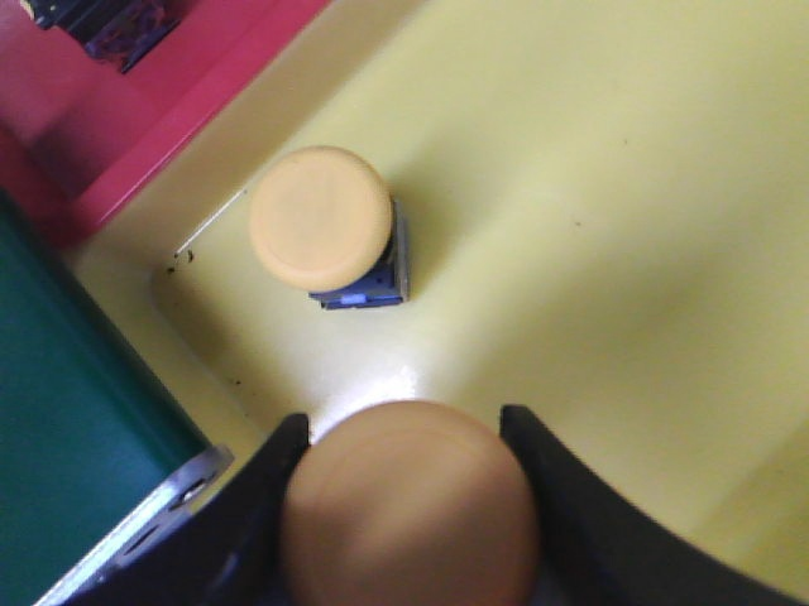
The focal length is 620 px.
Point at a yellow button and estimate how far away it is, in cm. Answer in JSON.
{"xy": [321, 208], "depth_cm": 15.6}
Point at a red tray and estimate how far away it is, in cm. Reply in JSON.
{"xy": [89, 131], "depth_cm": 25.2}
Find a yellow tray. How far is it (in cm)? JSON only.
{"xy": [594, 163], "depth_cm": 22.2}
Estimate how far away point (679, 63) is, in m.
0.223
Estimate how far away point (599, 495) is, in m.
0.082
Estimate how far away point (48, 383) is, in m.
0.170
